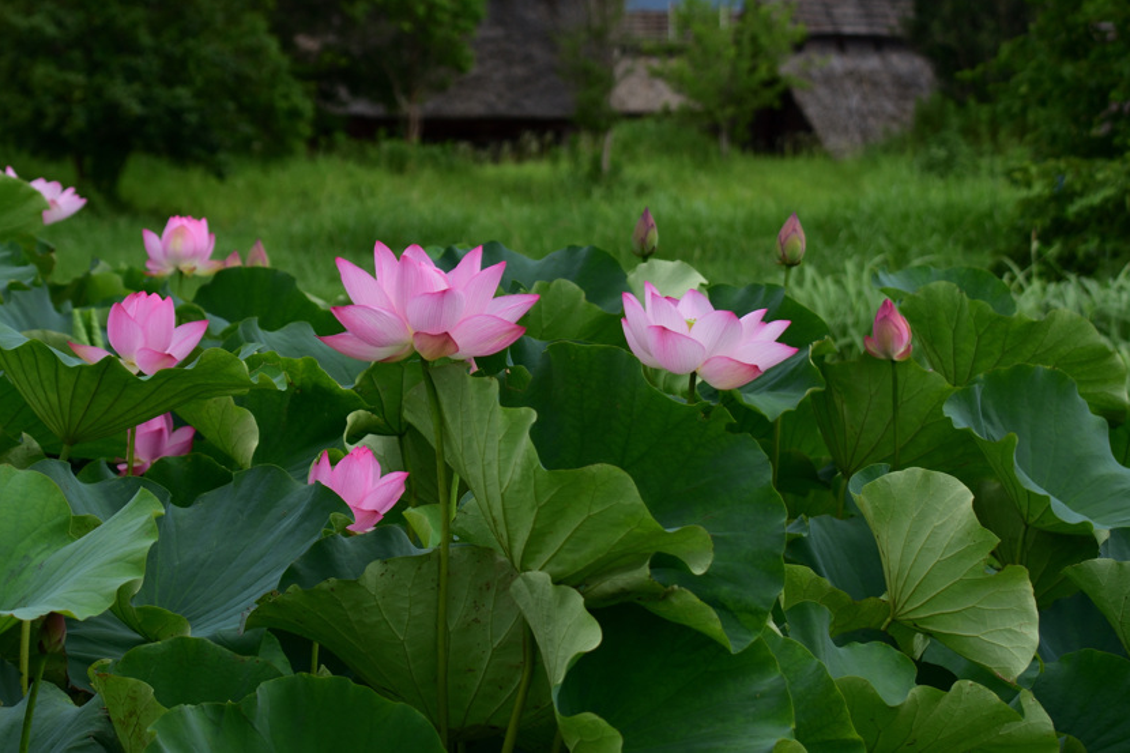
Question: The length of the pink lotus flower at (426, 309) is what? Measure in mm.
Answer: 231 millimetres

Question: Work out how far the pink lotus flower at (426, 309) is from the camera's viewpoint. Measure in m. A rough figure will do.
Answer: 1.40 metres

